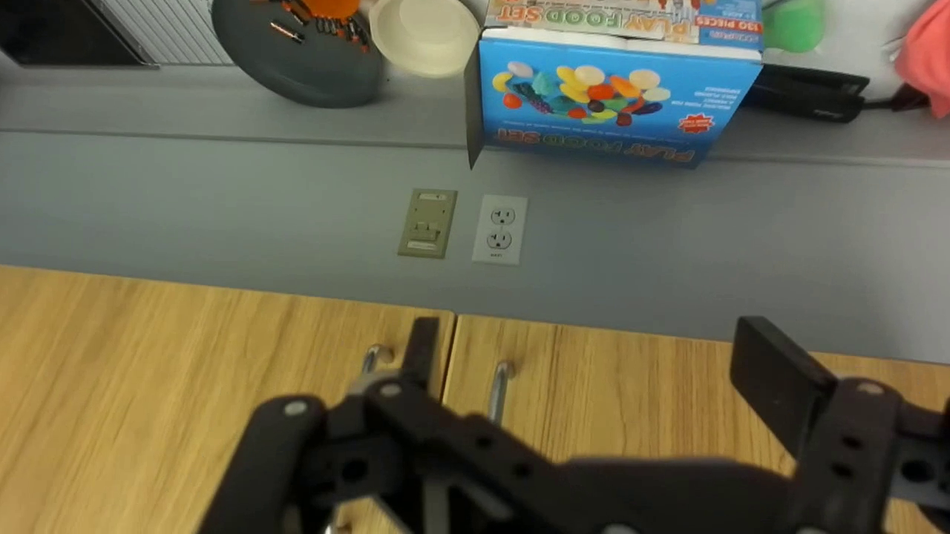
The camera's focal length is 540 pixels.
* **grip width for the wall outlet near (499, 232):** 67 millimeters
* **the box near (621, 87) depth estimate:** 589 millimeters
* **the wall outlet near (499, 232) range from camera:** 782 millimeters
* **distance between the box near (621, 87) and the wall outlet near (499, 232):** 271 millimeters
